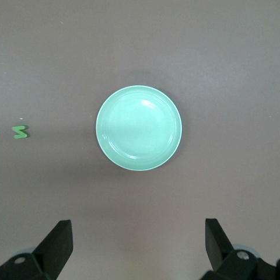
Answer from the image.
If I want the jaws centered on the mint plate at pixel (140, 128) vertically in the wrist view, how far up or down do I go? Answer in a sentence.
To bring the jaws onto the mint plate at pixel (140, 128) vertically in the wrist view, the gripper should travel 0.045 m up.
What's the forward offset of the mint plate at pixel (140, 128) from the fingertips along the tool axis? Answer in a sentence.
Counting only the direction the gripper points, the mint plate at pixel (140, 128) is ahead of the jaw tips by 0.385 m.
